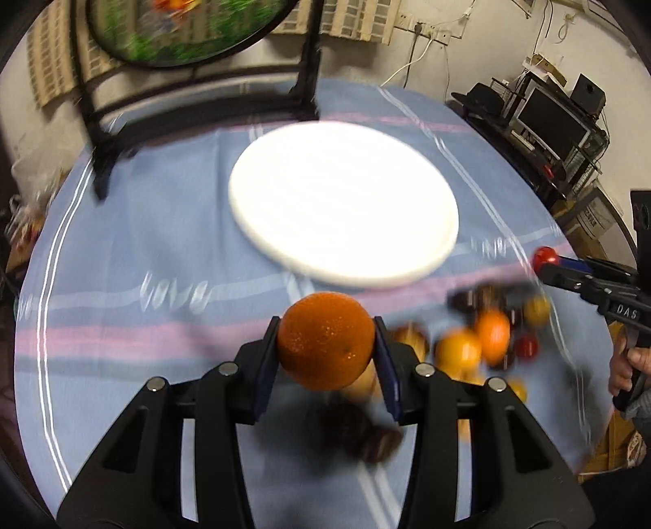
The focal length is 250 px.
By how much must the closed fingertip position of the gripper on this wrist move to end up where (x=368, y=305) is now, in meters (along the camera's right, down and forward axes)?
(0.039, 0.008, 0.088)

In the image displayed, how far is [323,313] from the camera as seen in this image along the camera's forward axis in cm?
10.1

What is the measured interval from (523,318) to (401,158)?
267 millimetres

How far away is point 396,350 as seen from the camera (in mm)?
89

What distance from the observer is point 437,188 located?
0.29 meters

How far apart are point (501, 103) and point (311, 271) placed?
4.378 ft

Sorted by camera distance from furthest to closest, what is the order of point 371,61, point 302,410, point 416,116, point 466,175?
point 371,61
point 416,116
point 466,175
point 302,410

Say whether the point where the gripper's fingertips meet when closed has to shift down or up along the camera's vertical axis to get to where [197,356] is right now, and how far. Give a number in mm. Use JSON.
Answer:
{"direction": "down", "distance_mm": 40}

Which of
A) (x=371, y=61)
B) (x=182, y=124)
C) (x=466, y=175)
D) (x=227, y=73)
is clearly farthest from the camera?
(x=371, y=61)

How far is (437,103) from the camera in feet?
1.70

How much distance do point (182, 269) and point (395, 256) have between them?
0.677 ft

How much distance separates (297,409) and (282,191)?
0.22 m

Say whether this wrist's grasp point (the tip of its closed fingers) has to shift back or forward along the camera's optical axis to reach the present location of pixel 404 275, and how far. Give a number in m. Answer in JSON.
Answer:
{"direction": "forward", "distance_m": 0.071}

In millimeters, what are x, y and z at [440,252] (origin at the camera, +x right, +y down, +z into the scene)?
(109, -5, 220)

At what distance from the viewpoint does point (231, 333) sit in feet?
0.61

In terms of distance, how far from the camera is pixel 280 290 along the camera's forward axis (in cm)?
21.5

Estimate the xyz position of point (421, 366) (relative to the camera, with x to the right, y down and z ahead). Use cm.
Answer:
(3.3, 3.7, 7.6)

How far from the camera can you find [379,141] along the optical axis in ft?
1.08

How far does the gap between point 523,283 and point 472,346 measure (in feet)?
0.55

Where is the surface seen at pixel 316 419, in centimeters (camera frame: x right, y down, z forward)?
(-0.6, 11.9, 15.7)

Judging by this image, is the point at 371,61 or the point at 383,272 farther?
the point at 371,61

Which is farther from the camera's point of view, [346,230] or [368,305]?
[346,230]

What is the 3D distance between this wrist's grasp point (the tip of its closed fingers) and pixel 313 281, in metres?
0.10

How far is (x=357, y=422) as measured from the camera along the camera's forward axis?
0.490ft

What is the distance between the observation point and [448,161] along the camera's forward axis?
0.36 meters

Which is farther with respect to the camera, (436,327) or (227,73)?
(227,73)

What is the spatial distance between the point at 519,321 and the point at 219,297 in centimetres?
30.7
